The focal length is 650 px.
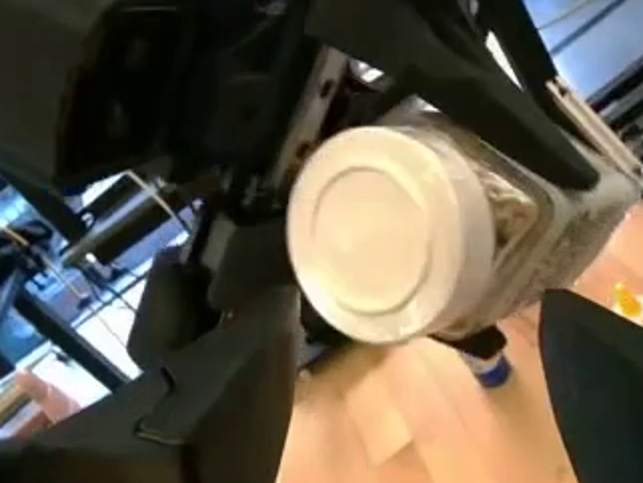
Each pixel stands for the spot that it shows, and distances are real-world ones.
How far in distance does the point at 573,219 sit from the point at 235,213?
0.096 meters

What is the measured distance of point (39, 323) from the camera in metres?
2.251

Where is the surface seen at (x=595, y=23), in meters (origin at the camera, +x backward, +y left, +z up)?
(-2.743, -1.215, 0.966)

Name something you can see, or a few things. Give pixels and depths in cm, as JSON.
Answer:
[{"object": "cap", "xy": [389, 233], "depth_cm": 13.4}]

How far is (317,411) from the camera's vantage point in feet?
2.361

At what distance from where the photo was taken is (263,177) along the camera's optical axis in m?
0.197

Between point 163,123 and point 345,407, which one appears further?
point 345,407

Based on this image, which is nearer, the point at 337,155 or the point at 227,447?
the point at 227,447

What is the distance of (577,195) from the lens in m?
0.152

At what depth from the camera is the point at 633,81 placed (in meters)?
0.770

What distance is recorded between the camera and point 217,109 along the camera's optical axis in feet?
0.599

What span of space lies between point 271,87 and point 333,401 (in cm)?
57.4

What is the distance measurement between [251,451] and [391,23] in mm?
112

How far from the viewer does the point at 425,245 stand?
0.419 feet

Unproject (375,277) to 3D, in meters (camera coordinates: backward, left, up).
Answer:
(-0.137, -0.012, -0.007)

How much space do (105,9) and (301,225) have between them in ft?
0.208

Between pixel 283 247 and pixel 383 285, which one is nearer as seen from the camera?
pixel 383 285

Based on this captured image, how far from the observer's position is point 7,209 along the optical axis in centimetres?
299.7
